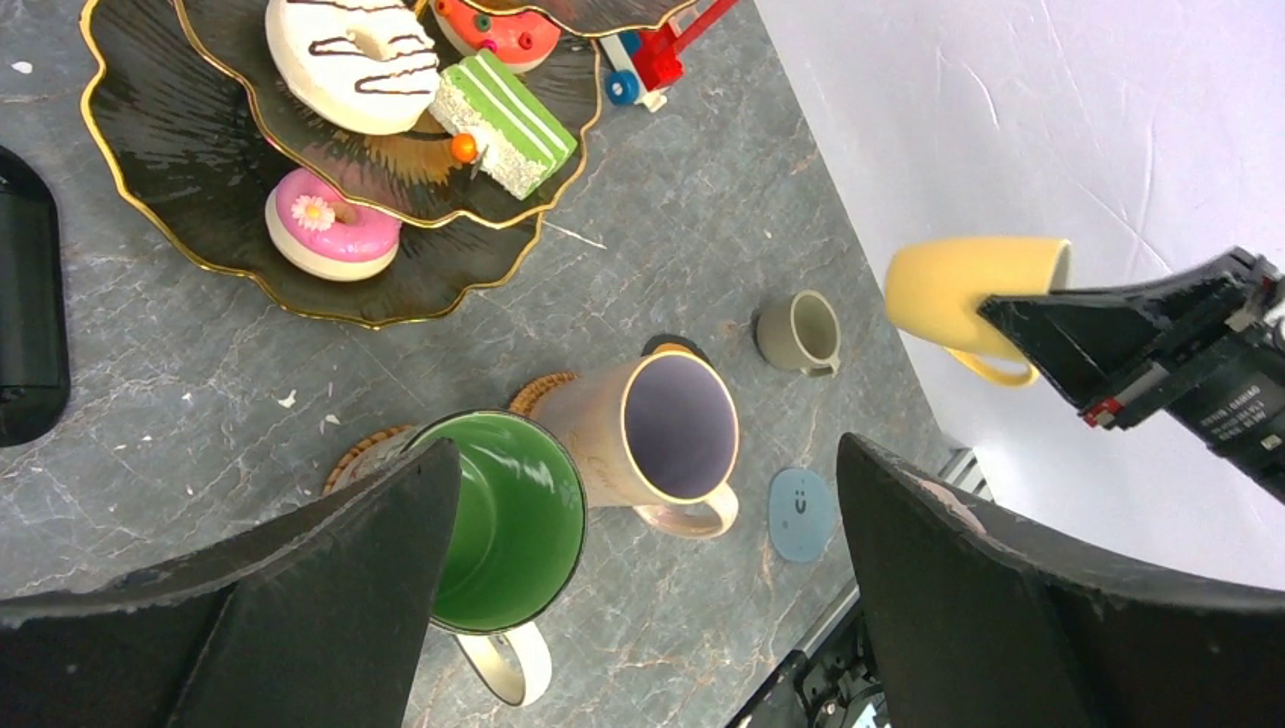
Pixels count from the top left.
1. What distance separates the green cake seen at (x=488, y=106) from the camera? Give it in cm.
Close to 30.6 centimetres.
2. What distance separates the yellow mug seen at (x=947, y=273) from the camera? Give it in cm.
Close to 42.9 centimetres.
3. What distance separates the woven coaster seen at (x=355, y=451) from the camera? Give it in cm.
Close to 37.5 centimetres.
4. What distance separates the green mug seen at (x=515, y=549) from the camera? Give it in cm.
Close to 34.0 centimetres.
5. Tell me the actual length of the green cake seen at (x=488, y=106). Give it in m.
0.066 metres, roughly.
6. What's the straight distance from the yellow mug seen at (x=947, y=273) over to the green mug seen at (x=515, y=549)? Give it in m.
About 0.320 metres, straight-line.
